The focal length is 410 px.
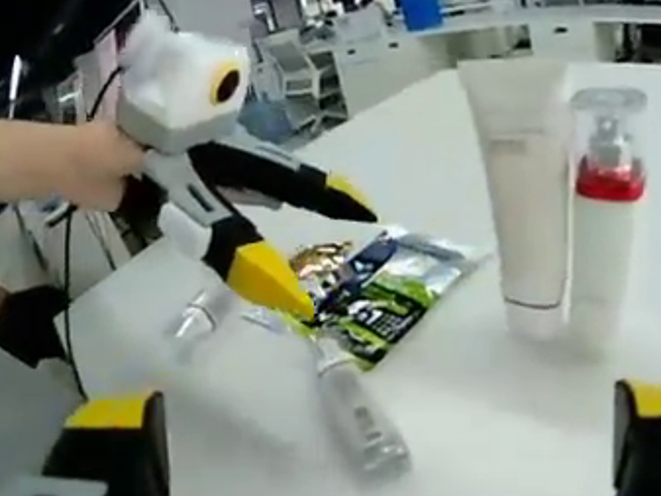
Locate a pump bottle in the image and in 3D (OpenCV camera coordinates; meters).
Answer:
(605, 214), at (0.136, -0.014, 0.172)

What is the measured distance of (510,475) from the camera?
18.6cm

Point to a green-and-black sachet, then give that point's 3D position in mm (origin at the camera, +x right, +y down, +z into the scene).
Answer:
(393, 289), at (54, 36, 352)

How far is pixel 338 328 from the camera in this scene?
33.5 centimetres

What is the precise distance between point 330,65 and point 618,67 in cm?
288.2

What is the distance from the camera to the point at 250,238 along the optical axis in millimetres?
199

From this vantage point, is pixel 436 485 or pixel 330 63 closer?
pixel 436 485

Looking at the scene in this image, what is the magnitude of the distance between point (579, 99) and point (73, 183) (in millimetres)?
310

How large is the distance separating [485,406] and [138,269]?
50.5 cm

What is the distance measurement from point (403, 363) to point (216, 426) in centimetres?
14.9

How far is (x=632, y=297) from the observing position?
247 mm

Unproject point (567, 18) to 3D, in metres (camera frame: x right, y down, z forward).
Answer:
(1.318, -1.297, 1.776)

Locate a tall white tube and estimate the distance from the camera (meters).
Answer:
(520,189), 0.204 meters

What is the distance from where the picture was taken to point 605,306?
0.20m

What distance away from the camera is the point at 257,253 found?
0.20m

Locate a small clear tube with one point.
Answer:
(359, 418)

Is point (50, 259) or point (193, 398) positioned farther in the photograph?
point (50, 259)

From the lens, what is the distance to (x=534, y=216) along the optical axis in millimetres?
208

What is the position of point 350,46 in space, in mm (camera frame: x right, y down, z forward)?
(114, -1495, 2793)

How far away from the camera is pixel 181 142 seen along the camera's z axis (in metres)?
0.23

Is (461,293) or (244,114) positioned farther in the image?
(244,114)
